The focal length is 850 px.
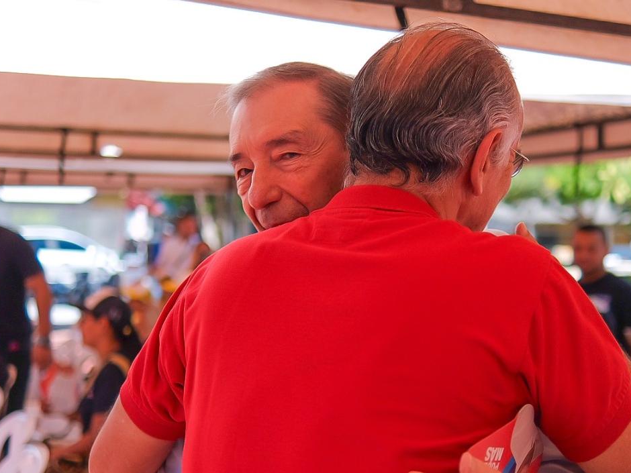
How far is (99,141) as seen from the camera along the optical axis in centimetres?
605

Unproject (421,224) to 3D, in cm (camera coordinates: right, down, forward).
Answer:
(12, -1, 92)

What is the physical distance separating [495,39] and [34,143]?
4.51 metres

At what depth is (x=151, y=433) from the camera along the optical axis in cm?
113

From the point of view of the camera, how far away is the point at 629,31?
2352 millimetres

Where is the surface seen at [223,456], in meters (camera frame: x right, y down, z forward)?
(-0.10, 0.24, 0.94)

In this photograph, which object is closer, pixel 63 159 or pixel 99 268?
pixel 63 159

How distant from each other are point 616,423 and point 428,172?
34 cm

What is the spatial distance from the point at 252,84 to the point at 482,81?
0.43 m

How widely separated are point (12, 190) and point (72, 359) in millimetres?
4427

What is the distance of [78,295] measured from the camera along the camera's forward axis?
1515 centimetres

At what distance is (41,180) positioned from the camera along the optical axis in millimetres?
8572

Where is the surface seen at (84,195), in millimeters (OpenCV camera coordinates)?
(-4473, -794, 16613)

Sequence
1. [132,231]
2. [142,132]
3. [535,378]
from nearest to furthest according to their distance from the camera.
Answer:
[535,378] < [142,132] < [132,231]

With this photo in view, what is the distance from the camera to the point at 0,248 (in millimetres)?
5094

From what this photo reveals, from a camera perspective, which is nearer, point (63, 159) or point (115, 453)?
point (115, 453)

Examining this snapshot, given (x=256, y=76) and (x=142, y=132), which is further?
(x=142, y=132)

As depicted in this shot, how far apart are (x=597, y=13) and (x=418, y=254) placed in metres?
1.73

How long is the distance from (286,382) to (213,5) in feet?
4.22

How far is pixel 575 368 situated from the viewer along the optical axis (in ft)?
2.80

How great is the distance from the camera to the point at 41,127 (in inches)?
227

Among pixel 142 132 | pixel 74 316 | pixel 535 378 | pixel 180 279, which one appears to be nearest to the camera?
pixel 535 378

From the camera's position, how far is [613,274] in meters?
5.24
